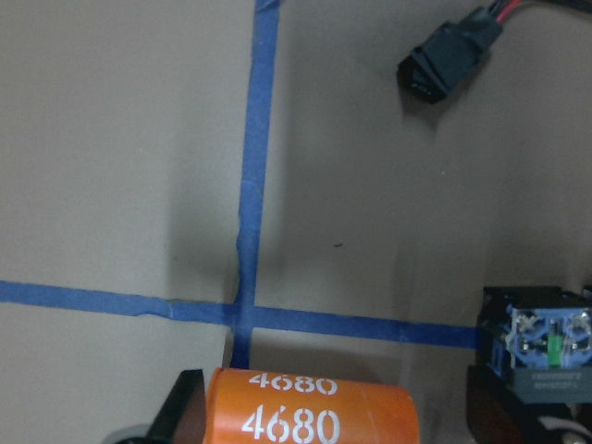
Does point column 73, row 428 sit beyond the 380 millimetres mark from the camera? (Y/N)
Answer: N
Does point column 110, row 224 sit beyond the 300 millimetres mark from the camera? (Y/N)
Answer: N
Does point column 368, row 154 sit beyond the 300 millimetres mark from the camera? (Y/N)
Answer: N
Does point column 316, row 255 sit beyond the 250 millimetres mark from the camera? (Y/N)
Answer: N
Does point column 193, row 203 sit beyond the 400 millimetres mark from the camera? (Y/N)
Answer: N
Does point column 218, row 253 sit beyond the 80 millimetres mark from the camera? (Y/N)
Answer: Y
